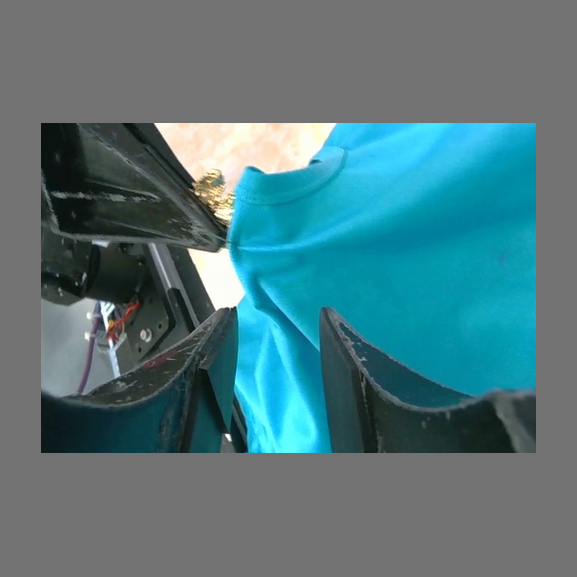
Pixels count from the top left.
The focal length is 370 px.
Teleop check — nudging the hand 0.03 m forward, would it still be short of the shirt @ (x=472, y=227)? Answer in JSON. {"result": true}
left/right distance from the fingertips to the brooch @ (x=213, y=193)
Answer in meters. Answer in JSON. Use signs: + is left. {"left_m": 0.030}
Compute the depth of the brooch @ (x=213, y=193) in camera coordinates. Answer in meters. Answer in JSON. {"result_m": 0.177}
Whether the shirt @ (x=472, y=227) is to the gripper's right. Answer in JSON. {"result": true}
